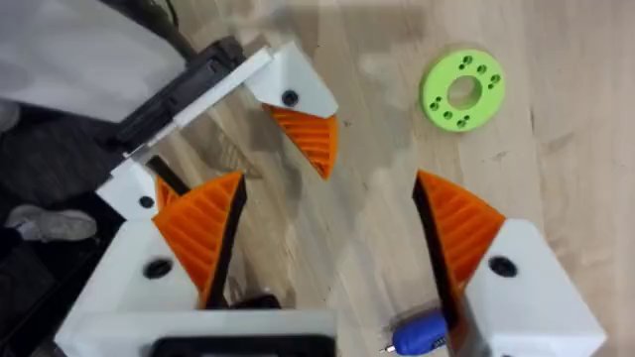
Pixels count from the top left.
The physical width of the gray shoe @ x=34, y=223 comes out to 11.2 cm.
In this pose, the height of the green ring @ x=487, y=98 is 2.1 cm.
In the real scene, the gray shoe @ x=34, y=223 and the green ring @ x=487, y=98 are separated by 153.2 cm, point to point.
